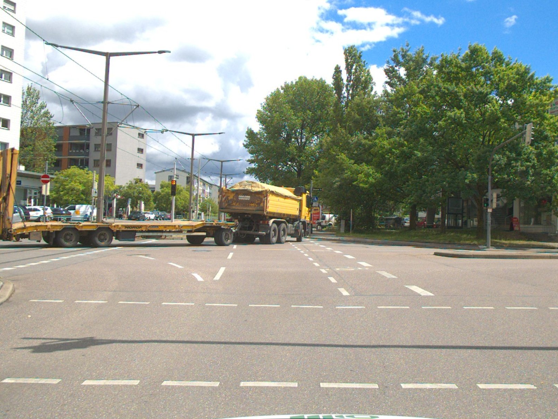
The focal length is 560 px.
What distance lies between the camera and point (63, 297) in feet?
31.9

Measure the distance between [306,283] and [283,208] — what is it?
18.2 meters

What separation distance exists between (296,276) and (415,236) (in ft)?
95.9

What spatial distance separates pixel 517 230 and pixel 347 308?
4114cm

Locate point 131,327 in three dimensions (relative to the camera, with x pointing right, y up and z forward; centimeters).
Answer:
(-190, -145, 736)

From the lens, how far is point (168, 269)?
1450 cm

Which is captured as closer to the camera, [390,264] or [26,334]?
[26,334]

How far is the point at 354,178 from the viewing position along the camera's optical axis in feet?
141

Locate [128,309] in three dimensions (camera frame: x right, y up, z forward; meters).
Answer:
(-2.25, -1.42, 8.57)

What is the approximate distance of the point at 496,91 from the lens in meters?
37.0

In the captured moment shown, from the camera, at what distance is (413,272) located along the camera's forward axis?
14.4 m

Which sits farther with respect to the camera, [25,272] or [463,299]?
[25,272]

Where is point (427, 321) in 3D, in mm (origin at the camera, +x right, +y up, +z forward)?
(2077, -1495, 7816)

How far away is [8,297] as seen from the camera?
9282 mm

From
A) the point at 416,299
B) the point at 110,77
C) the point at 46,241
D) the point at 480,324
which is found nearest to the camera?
the point at 480,324

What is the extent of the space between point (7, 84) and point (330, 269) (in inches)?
2633

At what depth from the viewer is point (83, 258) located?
1773 cm

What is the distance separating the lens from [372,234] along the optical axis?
43.2 meters

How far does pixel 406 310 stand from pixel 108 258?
39.4ft

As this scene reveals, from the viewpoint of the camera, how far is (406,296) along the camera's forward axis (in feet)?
33.4

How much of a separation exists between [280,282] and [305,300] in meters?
2.48

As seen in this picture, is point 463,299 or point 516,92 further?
point 516,92

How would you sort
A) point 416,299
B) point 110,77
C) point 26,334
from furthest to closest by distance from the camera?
point 110,77
point 416,299
point 26,334
